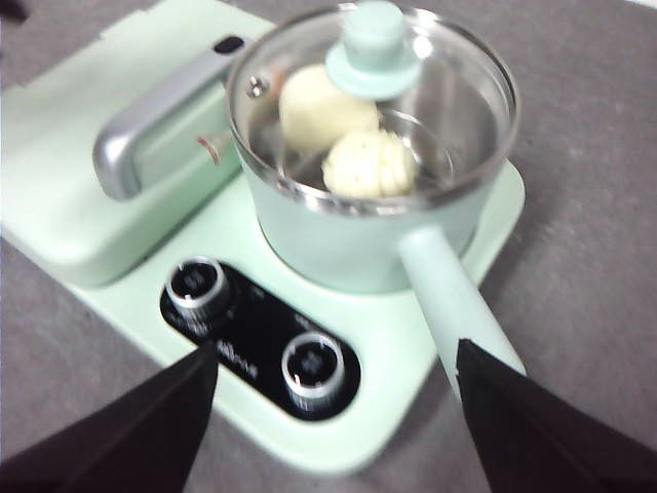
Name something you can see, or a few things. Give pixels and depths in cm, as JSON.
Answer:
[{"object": "lid", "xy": [375, 51], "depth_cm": 22.1}]

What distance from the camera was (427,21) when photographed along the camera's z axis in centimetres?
27.8

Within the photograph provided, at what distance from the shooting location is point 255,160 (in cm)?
23.0

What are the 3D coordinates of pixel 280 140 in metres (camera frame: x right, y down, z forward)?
(-0.036, -0.067, 0.295)

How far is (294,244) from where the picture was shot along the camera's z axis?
265mm

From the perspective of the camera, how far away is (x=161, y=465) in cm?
9.1

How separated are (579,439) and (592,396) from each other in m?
0.269

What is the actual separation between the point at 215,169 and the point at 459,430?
234 mm

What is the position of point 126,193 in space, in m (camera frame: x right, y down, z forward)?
(-0.126, -0.031, 0.278)

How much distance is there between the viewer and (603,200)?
39.1 cm

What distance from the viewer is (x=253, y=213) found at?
32.0cm

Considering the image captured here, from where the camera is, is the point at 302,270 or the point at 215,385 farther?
the point at 302,270

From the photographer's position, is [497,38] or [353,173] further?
[497,38]

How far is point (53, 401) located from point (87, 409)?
2.4 cm

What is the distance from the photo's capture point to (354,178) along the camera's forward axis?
25.8 centimetres

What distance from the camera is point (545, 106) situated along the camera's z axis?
458mm

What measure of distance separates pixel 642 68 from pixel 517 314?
0.341 metres

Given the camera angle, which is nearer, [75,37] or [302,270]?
[302,270]
